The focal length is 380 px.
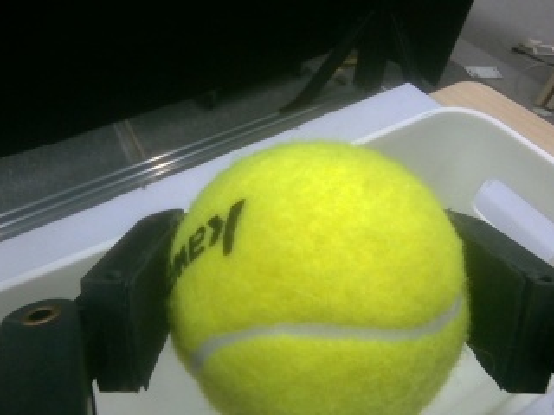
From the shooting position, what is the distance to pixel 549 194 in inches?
5.79

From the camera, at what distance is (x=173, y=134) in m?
1.265

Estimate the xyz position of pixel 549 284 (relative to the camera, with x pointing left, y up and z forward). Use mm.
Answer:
(-47, -13, 64)

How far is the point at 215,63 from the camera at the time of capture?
3.976ft

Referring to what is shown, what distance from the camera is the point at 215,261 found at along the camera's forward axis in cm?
5.6

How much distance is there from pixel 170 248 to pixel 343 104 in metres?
1.437

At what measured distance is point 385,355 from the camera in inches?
2.08

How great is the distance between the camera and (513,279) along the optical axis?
0.068 metres

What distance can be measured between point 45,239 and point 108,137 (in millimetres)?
1128

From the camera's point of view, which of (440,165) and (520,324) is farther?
(440,165)

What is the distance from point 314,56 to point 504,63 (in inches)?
35.94

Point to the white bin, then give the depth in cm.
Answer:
[513,163], 15.7 cm

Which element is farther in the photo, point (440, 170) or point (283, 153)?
point (440, 170)

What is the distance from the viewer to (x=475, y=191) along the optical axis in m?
0.180

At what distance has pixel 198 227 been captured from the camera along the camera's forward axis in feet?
0.202

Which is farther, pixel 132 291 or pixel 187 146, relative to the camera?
pixel 187 146

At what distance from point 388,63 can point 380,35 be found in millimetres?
216

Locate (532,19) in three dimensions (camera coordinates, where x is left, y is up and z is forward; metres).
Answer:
(-1.309, 0.964, 1.921)
